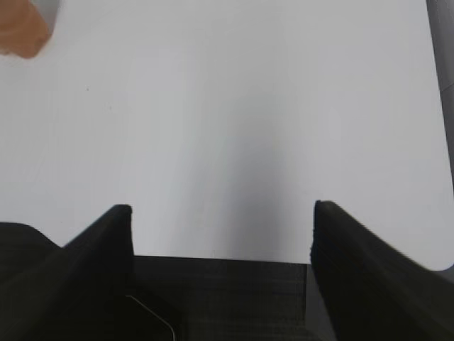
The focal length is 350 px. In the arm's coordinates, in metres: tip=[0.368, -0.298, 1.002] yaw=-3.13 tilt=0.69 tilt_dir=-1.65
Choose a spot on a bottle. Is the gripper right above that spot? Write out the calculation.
Bottle: pixel (24, 31)
Where the gripper would land: (203, 243)
Error right in the image ≈ -0.182 m
Error up in the image ≈ 0.208 m
Image right, in the arm's axes = (cos(yaw), sin(yaw)) = (cos(-3.13), sin(-3.13)) = (-1.000, -0.012)
Image up, in the arm's axes = (-sin(yaw), cos(yaw)) = (0.012, -1.000)
Move = error right × image right + error up × image up = -0.182 × (-1.000, -0.012) + 0.208 × (0.012, -1.000) = (0.184, -0.206) m
Goal = tip + move = (0.368, -0.298) + (0.184, -0.206) = (0.552, -0.504) m
Length of the move = √(0.184² + (-0.206)²) = 0.276 m
Lined up (within 0.02 m)? 0.276 ≥ 0.02, so no
